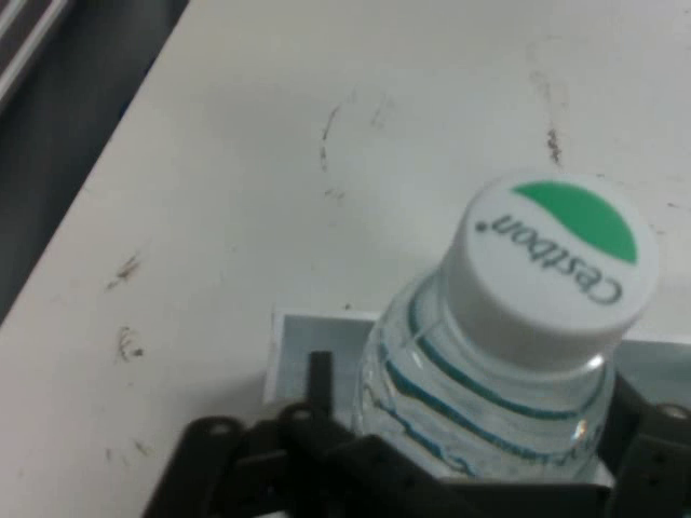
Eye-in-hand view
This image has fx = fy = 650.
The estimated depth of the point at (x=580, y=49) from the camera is 38cm.
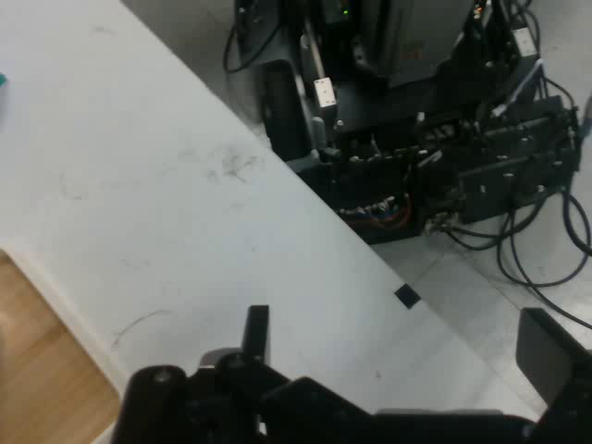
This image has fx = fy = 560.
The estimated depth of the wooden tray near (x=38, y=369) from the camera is 45cm.
